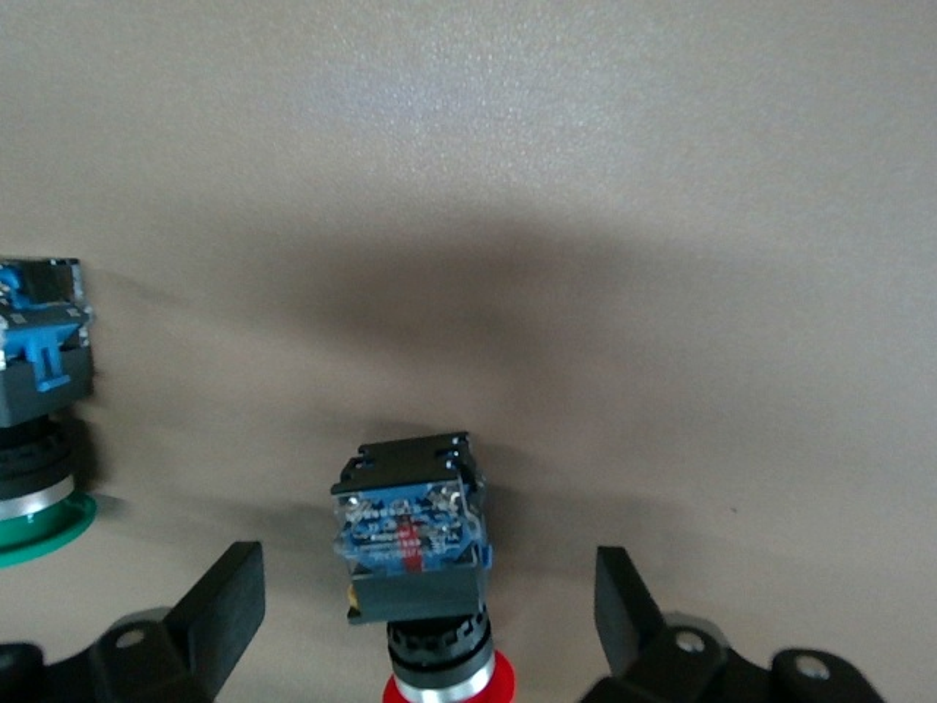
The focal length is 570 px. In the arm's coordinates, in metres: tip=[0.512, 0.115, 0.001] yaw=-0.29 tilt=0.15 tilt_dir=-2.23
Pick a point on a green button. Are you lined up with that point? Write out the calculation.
Green button: pixel (32, 440)
Where the gripper would land: (434, 560)
Error right in the image ≈ -0.103 m
Error up in the image ≈ 0.041 m
Image right, in the arm's axes = (cos(yaw), sin(yaw)) = (cos(-0.29), sin(-0.29)) = (0.958, -0.286)
Image up, in the arm's axes = (-sin(yaw), cos(yaw)) = (0.286, 0.958)
Move = error right × image right + error up × image up = -0.103 × (0.958, -0.286) + 0.041 × (0.286, 0.958) = (-0.087, 0.069) m
New position = tip + move = (0.512, 0.115) + (-0.087, 0.069) = (0.425, 0.184) m
Distance to move = √((-0.087)² + 0.069²) = 0.111 m
Lined up (within 0.02 m)? 0.111 ≥ 0.02, so no
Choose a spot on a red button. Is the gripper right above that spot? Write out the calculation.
Red button: pixel (417, 549)
Where the gripper would land: (434, 560)
Error right in the image ≈ -0.001 m
Error up in the image ≈ 0.017 m
Image right, in the arm's axes = (cos(yaw), sin(yaw)) = (cos(-0.29), sin(-0.29)) = (0.958, -0.286)
Image up, in the arm's axes = (-sin(yaw), cos(yaw)) = (0.286, 0.958)
Move = error right × image right + error up × image up = -0.001 × (0.958, -0.286) + 0.017 × (0.286, 0.958) = (0.004, 0.017) m
New position = tip + move = (0.512, 0.115) + (0.004, 0.017) = (0.516, 0.132) m
Distance to move = √(0.004² + 0.017²) = 0.017 m
Lined up (within 0.02 m)? 0.017 < 0.02, so yes
